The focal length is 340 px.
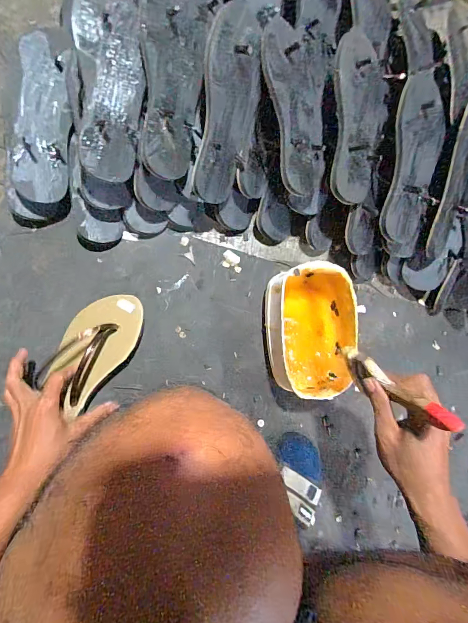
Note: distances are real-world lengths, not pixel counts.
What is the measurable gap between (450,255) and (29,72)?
69.5cm

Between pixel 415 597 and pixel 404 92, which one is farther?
pixel 404 92

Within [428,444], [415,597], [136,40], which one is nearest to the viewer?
[415,597]

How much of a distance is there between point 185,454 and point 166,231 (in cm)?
47.5

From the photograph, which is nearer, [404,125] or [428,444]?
[428,444]

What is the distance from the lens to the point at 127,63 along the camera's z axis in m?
0.433

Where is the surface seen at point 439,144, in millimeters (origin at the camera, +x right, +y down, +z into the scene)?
(310, -252, 510)

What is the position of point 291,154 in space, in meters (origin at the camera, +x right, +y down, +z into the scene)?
(0.082, -0.222, 0.478)

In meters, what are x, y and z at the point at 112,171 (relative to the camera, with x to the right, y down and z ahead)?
(-0.164, -0.189, 0.453)

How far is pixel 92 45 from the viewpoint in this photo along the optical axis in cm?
41.4

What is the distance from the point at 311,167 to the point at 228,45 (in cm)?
19.0

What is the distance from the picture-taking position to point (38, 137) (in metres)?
0.473

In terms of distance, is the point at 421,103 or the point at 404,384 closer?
the point at 404,384

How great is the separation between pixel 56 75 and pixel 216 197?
275 mm

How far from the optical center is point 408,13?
1.721ft

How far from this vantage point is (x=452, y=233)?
21.84 inches

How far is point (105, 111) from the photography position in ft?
1.408

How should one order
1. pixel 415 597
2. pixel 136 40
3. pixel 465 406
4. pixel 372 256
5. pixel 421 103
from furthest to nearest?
pixel 465 406 → pixel 372 256 → pixel 421 103 → pixel 136 40 → pixel 415 597

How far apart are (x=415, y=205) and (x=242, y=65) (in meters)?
0.324

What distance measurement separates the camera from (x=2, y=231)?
53.7 centimetres

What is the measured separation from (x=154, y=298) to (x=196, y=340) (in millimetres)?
97

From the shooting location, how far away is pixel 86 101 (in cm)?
42.1

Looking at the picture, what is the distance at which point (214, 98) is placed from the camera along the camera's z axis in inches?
17.63
